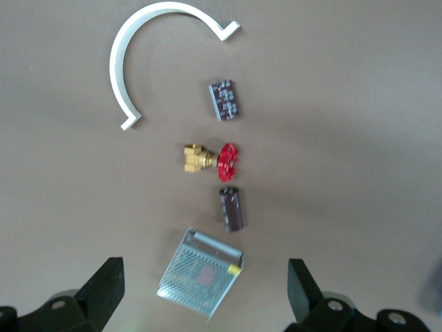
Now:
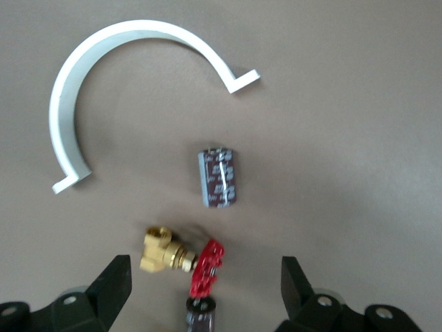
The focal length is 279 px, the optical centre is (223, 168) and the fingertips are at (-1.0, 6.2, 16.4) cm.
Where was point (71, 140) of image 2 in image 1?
[125, 94]
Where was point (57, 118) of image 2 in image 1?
[115, 80]
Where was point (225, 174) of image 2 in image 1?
[228, 96]
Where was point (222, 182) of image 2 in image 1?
[227, 102]
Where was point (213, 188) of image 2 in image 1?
[221, 107]
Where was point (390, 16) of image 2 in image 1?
out of view
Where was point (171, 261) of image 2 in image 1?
[204, 163]
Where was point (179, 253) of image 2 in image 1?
[207, 156]
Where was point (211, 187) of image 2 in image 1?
[220, 106]
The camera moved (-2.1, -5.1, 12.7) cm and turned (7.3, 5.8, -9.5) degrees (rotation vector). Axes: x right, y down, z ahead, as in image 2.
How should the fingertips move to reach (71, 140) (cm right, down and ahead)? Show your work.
Same point in image 1: (125, 94)
Lens distortion: small
With the camera's turn undone = (125, 94) rotated by (-7.3, -5.8, 9.5) degrees = (107, 111)
Parallax in x = 107 − 71 = 36 px
Pixels from centre = 107 − 223 = -116 px
Depth = (focal length × move right − pixels from centre × move ahead) ÷ parallax = (279 × (-2.1) − (-116) × 12.7) ÷ 36 = (-585.9 − (-1473.2)) ÷ 36 = 887.3 ÷ 36 = 24.6 cm
Right of the camera = (x − centre x) × depth ÷ focal length = (71 − 223) × 24.6 ÷ 279 = -13.4 cm
Down from the camera = (y − centre y) × depth ÷ focal length = (140 − 168) × 24.6 ÷ 279 = -2.5 cm
From the fingertips = (right, down, depth) − fingertips = (-13.4, -2.5, 24.6) − (-1.0, 6.2, 16.4) = (-12.4, -8.7, 8.2) cm
Is that point where the fingertips would close? no
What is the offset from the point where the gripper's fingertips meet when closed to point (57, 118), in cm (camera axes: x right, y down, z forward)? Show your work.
Same point in image 1: (115, 80)
Lens distortion: small
With the camera's turn undone = (115, 80) rotated by (-7.3, -5.8, 9.5) degrees = (99, 96)
Parallax in x = 99 − 57 = 42 px
Pixels from centre = 99 − 223 = -124 px
Depth = (focal length × move right − pixels from centre × move ahead) ÷ parallax = (279 × (-2.1) − (-124) × 12.7) ÷ 42 = (-585.9 − (-1574.8)) ÷ 42 = 988.9 ÷ 42 = 23.5 cm
Right of the camera ≈ -14.2 cm
Down from the camera ≈ -4.3 cm
From the fingertips = (right, down, depth) − fingertips = (-14.2, -4.3, 23.5) − (-1.0, 6.2, 16.4) = (-13.2, -10.5, 7.1) cm
Is that point where the fingertips would close? no
